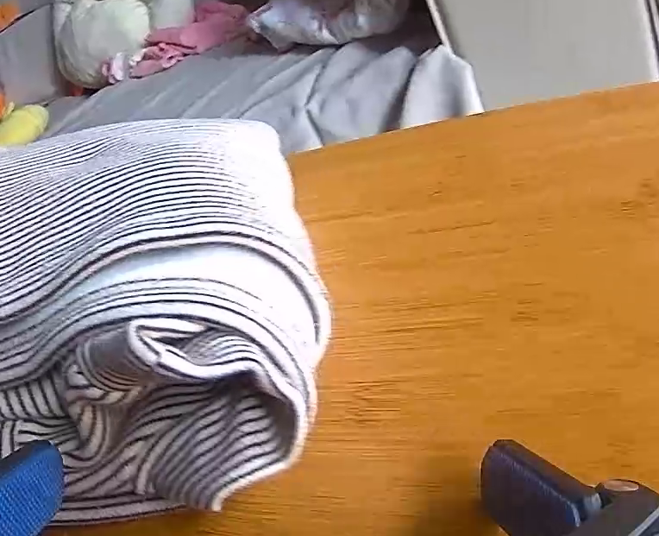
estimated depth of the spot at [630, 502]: 8.0 centimeters
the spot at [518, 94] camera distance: 66.8 centimeters
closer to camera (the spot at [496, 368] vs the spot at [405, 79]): the spot at [496, 368]
